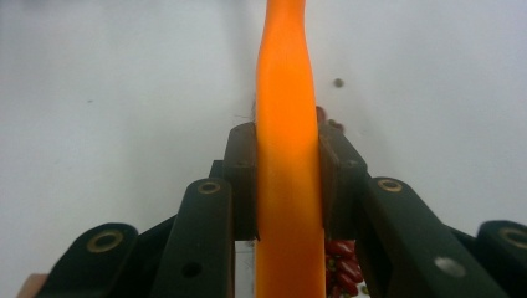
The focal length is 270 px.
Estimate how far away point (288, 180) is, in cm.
8.8
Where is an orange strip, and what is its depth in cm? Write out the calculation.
Pixel: (290, 246)
Edge pixels: (257, 149), (317, 149)
Span in the image = 317 − 257 = 60 px
Actual span ≈ 2.0 cm
Distance = focal length × actual span / span in the image = 270 × 2.0 / 60 = 9.0 cm
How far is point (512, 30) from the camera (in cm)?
16.9
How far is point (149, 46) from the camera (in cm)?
18.9
